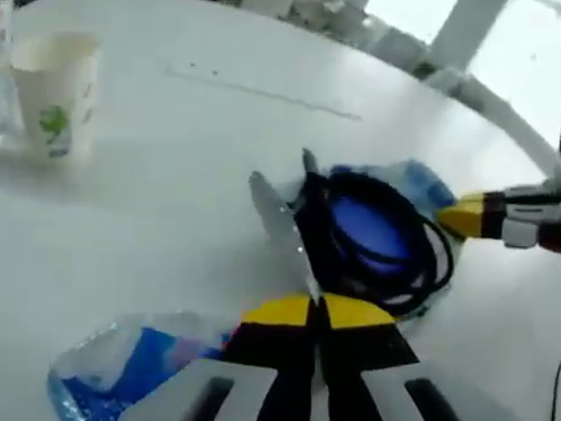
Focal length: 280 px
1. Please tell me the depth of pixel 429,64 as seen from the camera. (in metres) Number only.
1.97
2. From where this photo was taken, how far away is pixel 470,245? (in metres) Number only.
0.28
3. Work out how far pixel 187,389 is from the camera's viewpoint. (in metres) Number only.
0.06
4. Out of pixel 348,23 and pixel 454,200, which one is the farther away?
pixel 348,23
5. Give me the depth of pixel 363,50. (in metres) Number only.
2.06
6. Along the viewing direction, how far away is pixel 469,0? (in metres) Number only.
1.77
